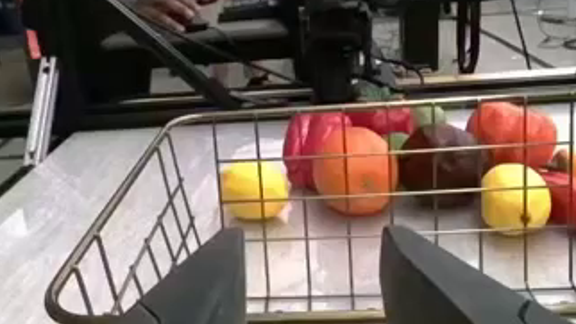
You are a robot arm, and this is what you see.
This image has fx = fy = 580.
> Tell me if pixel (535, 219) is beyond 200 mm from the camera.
Yes
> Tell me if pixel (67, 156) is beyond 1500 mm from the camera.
No
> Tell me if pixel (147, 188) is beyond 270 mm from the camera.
Yes
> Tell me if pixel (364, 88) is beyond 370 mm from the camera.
Yes
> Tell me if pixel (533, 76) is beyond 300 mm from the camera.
Yes
